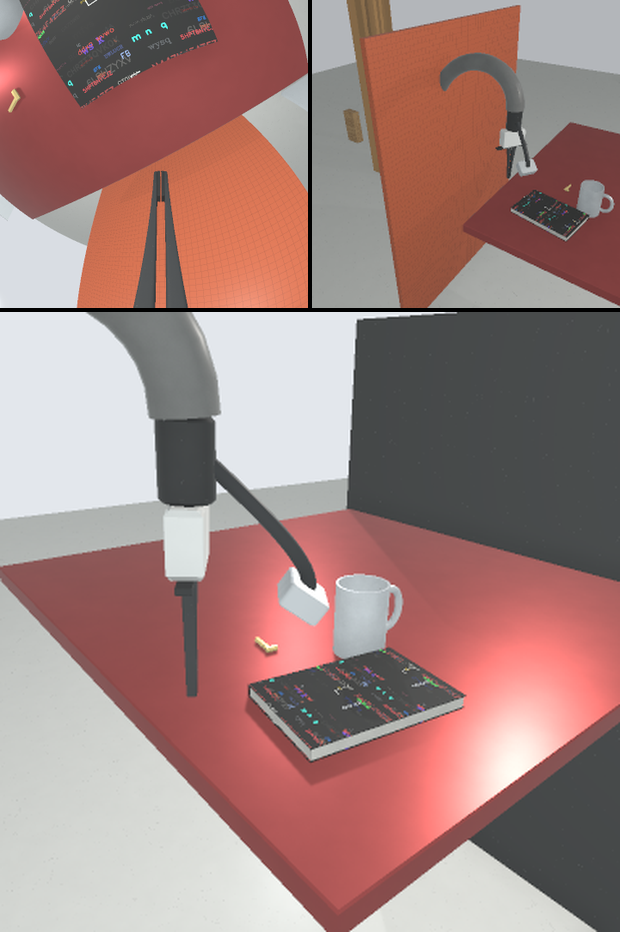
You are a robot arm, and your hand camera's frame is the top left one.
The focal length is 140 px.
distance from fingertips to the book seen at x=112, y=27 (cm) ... 13.1
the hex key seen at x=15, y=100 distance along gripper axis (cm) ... 3.7
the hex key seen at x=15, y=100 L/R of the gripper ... left
